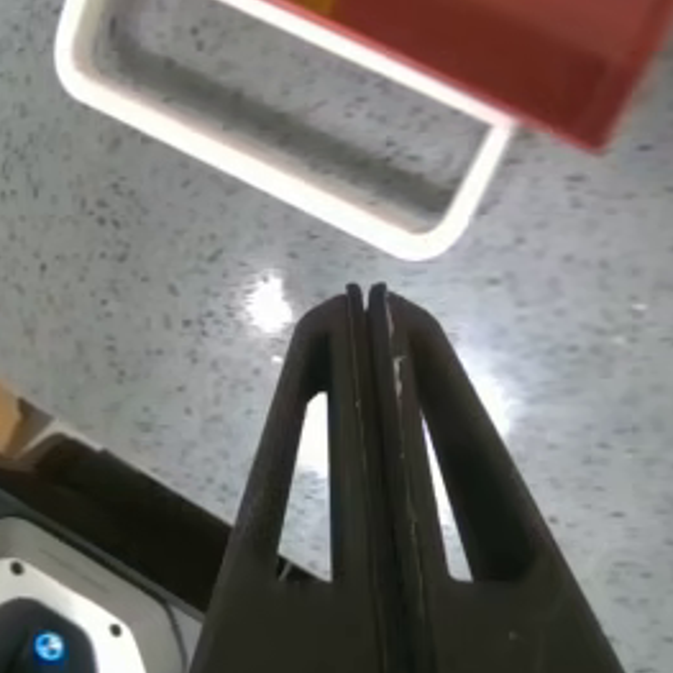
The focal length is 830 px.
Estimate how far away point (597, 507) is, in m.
0.308
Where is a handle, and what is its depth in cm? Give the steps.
Pixel: (249, 159)
Edge pixels: (68, 0), (478, 198)
Span in pixels = sqrt((478 - 68)^2 + (198 - 0)^2) = 455 px
True span: about 14.9 cm
Depth = focal length * true span / span in pixels = 830 * 14.9 / 455 = 27.2 cm
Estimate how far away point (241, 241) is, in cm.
31.6
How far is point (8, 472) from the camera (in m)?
0.462
